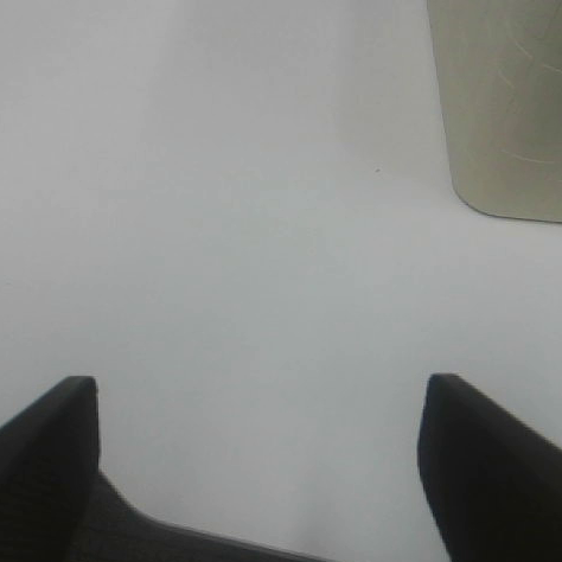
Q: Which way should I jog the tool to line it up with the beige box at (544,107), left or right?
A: Looks like right.
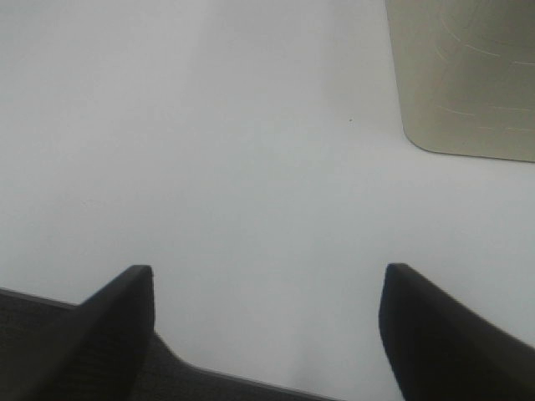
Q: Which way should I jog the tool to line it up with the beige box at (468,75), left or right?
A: Looks like right.
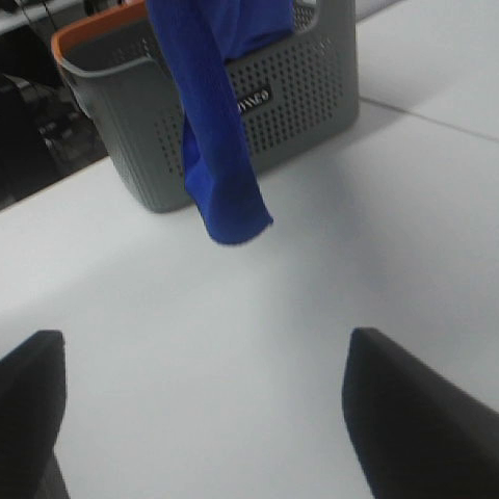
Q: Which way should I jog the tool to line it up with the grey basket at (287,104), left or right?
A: Looks like right.
